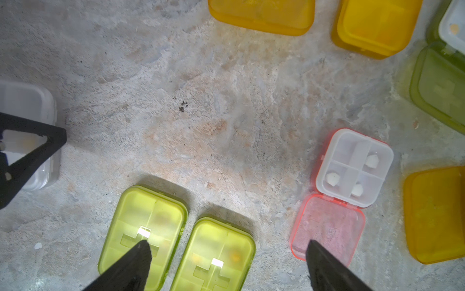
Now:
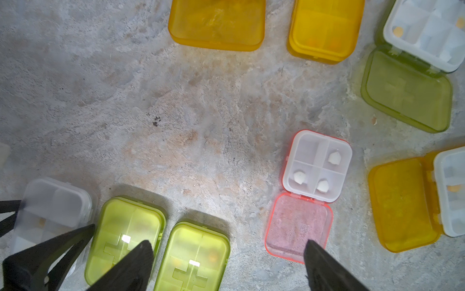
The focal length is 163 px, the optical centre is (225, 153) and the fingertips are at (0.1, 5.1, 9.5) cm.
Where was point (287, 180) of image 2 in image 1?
[321, 180]
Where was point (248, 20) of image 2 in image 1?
[293, 2]
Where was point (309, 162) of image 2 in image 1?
[347, 164]
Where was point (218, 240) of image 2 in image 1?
[243, 239]
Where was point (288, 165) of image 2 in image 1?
[323, 165]
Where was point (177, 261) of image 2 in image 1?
[199, 258]
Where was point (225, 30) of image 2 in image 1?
[267, 10]
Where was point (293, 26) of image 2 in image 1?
[344, 12]
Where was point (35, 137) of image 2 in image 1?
[48, 114]
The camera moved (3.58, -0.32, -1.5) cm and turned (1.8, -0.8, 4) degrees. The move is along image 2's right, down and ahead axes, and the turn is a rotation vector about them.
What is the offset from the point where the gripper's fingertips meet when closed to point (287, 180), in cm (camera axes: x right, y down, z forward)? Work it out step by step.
Match in image 1: (321, 180)
Lens distortion: small
With the camera's turn undone = (321, 180) rotated by (-1.8, 0.8, -4) degrees = (326, 179)
Shift in x = 326 - 287 = 39 px
Pixels from centre = 326 - 225 = 101 px
Depth = (focal length * move right - pixels from centre * move ahead) / shift = (163 * 3.58 - 101 * (-1.5)) / 39 = (583.54 - (-151.5)) / 39 = 735.04 / 39 = 18.8 cm
Right of the camera: about 7.2 cm
Down from the camera: about 2.8 cm
From the fingertips = (right, down, depth) - fingertips = (7.2, 2.8, 18.8) - (0.1, 5.1, 9.5) = (7.1, -2.3, 9.3) cm
Between the fingers? no
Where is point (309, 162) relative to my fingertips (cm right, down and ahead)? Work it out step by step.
Match in image 1: (347, 164)
Lens distortion: small
With the camera's turn undone = (347, 164) rotated by (-1.8, 0.8, -4) degrees = (351, 161)
Shift in x = 351 - 309 = 42 px
Pixels from centre = 351 - 225 = 126 px
Depth = (focal length * move right - pixels from centre * move ahead) / shift = (163 * 3.58 - 126 * (-1.5)) / 42 = (583.54 - (-189)) / 42 = 772.54 / 42 = 18.4 cm
Right of the camera: about 9.6 cm
Down from the camera: about 0.9 cm
From the fingertips = (right, down, depth) - fingertips = (9.6, 0.9, 18.4) - (0.1, 5.1, 9.5) = (9.5, -4.2, 8.9) cm
Between the fingers? no
